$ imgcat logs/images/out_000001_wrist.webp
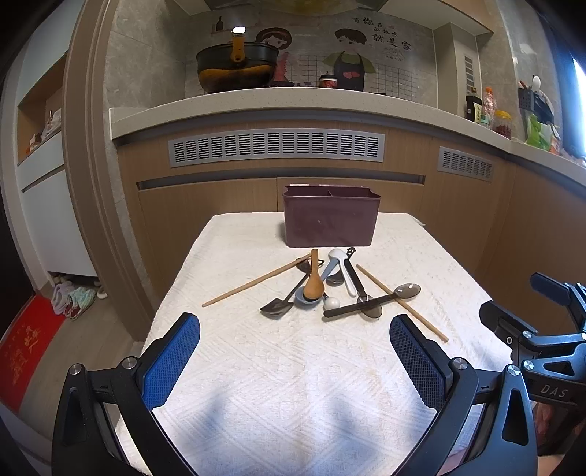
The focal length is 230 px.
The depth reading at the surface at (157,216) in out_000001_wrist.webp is twenty-four inches.
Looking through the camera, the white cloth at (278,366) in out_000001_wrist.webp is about nine inches away.
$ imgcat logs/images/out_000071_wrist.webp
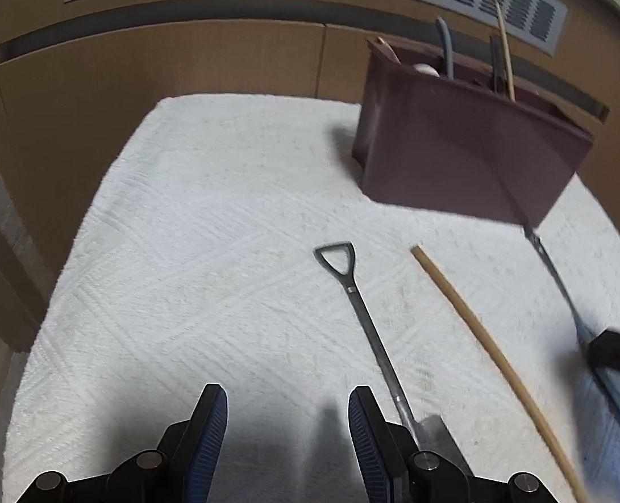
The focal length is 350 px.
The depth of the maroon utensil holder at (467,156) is nine inches.
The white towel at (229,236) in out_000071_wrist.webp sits eight inches from the camera.
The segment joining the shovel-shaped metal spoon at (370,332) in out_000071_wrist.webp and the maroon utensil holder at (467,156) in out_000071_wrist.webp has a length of six inches.
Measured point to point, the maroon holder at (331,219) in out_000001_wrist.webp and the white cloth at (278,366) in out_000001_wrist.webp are eleven inches apart.
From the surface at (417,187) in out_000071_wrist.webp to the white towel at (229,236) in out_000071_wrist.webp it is five inches.
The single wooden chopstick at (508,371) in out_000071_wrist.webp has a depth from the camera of seven inches.
